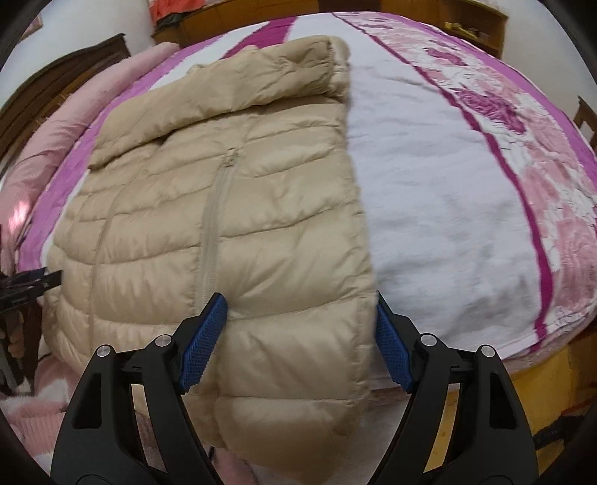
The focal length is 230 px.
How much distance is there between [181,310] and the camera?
0.110 m

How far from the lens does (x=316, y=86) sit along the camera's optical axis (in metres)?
0.181

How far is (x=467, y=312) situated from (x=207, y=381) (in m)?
0.146

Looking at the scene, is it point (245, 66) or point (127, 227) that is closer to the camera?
point (127, 227)

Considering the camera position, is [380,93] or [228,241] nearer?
[228,241]

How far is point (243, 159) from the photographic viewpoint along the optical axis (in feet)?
0.524

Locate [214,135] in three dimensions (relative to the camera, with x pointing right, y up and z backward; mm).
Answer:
(-79, 99, -194)

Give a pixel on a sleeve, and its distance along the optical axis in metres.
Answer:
(224, 97), 0.206 metres

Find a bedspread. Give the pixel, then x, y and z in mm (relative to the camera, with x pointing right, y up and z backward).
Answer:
(429, 194), at (89, 29, -131)

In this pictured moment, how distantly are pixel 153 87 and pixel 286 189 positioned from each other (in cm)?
74.5

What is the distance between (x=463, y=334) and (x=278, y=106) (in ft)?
0.777

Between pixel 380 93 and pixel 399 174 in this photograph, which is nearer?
pixel 399 174

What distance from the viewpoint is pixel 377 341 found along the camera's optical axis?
0.302 feet

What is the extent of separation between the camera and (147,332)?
0.110 meters

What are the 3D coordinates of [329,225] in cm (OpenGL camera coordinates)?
(1.5, 0.6, -10.4)

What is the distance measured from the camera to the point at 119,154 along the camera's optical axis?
245 mm

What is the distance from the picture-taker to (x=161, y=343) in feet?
0.221

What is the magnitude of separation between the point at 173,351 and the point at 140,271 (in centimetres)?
8.5

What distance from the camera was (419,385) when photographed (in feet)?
0.163
